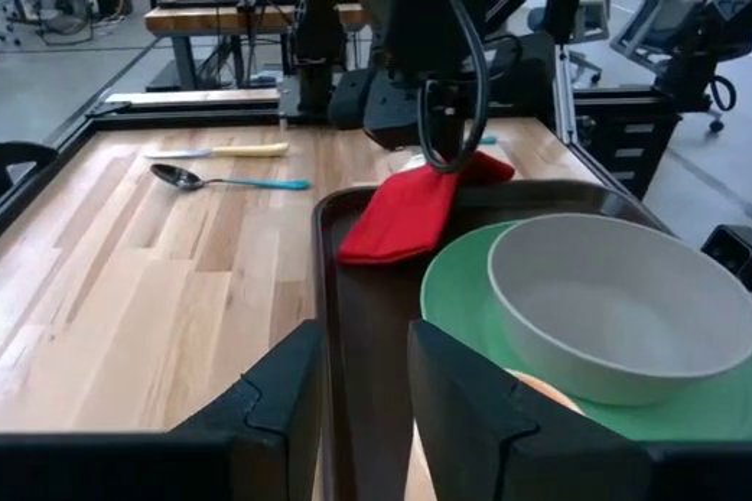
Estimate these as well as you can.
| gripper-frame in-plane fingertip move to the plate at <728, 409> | 257 mm right / 142 mm down |
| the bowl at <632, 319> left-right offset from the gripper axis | 237 mm right |
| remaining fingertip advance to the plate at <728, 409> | 162 mm |
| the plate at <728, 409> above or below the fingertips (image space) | below |
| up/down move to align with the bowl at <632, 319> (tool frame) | 117 mm down |
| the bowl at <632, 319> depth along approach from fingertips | 244 mm |
